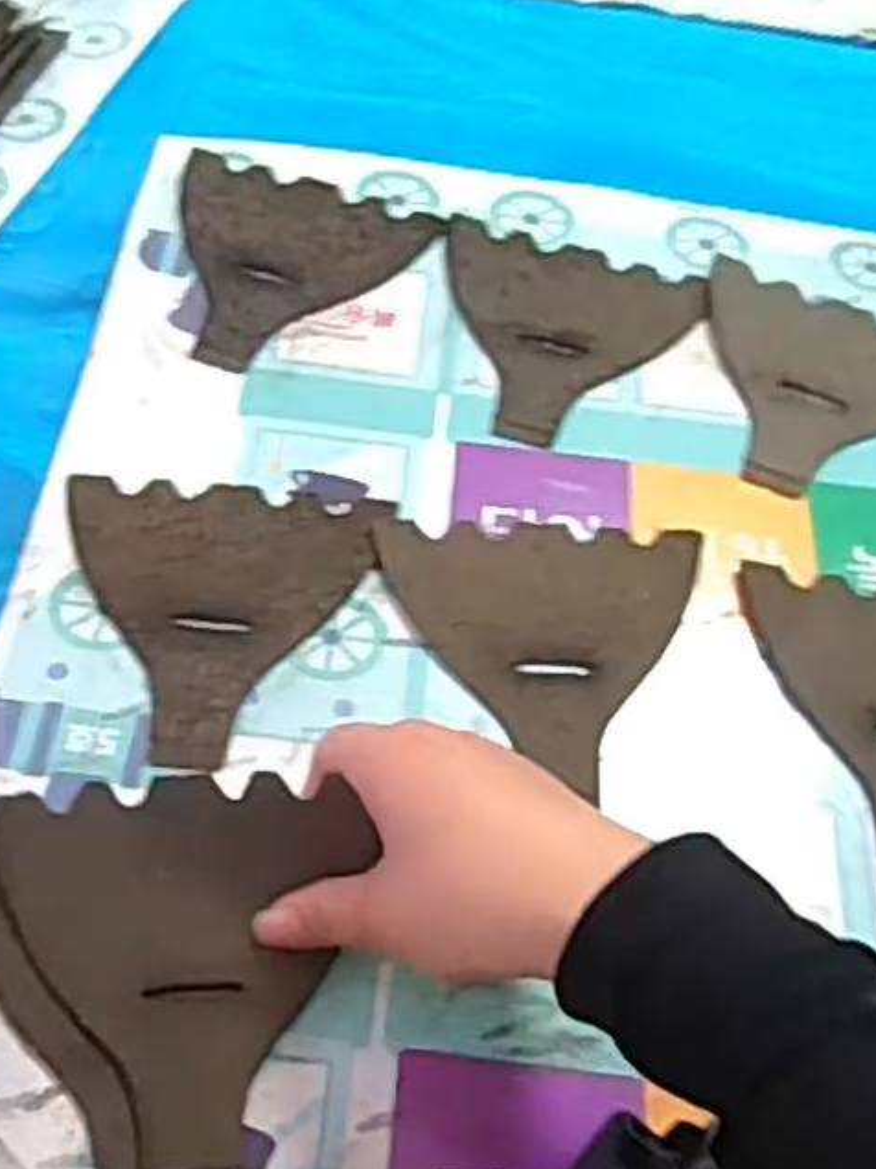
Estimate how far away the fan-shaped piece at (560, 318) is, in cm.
56.0
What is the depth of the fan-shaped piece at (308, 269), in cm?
57.3
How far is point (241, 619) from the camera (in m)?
0.464
